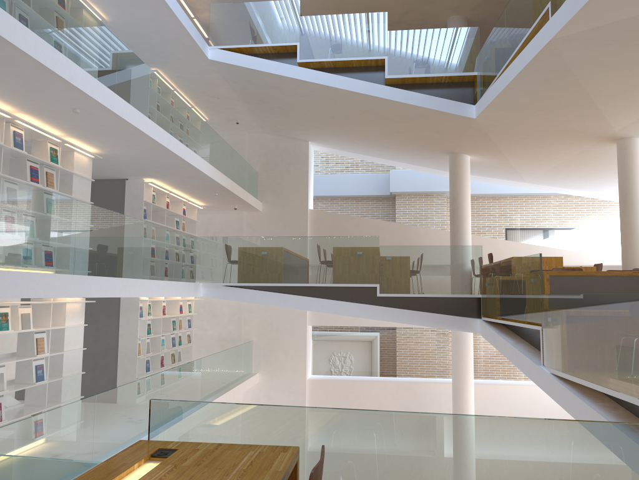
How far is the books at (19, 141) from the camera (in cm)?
640.2
